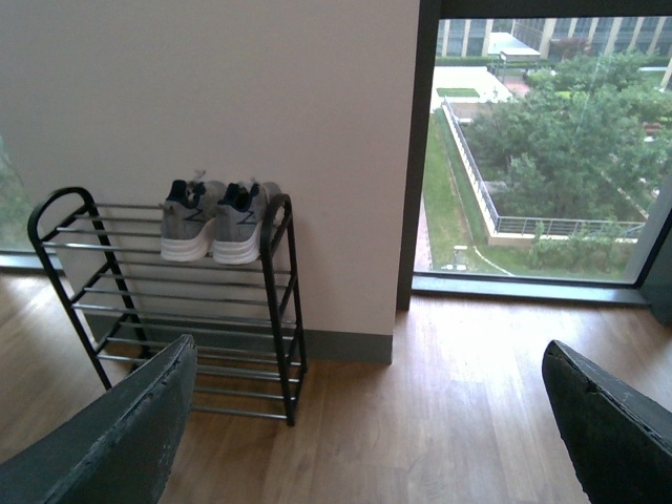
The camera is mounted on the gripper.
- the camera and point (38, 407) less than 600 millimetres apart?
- No
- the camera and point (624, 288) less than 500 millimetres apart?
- No
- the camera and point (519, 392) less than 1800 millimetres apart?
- Yes
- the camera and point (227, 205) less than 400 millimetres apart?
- No
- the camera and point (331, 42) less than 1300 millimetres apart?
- Yes
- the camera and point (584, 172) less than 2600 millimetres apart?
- Yes
